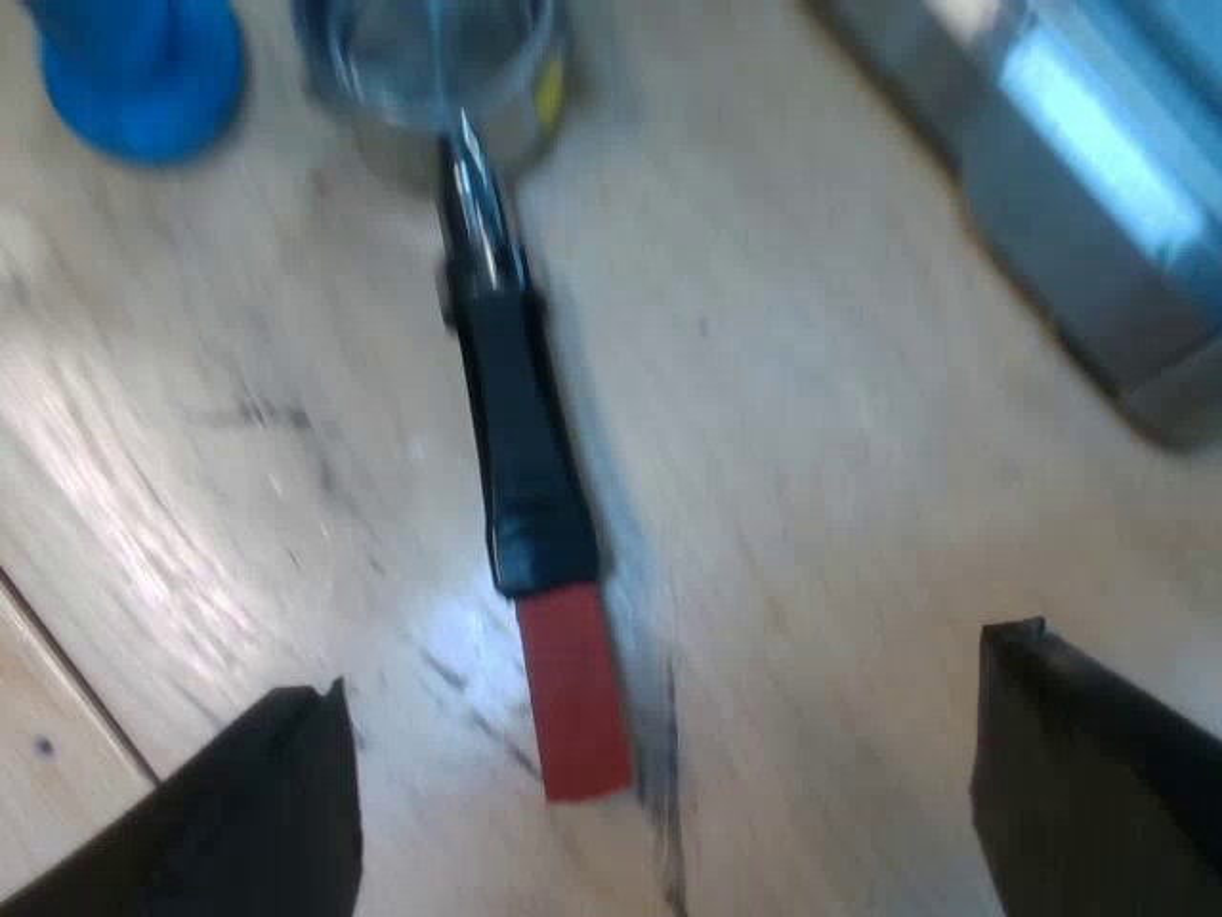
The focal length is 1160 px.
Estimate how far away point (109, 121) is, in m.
0.288
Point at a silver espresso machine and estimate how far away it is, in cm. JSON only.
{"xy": [1072, 113], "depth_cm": 24.9}
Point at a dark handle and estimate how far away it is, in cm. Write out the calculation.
Position in the image: (541, 530)
Edges: (498, 292), (550, 589)
Apparent size = √((550 - 498)² + (589 - 292)²) = 302 px
Physical size ≈ 7.2 cm
Depth = focal length · physical size / apparent size = 1160 · 7.2 / 302 = 27.7 cm
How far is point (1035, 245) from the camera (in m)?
0.275
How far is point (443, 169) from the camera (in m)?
0.280
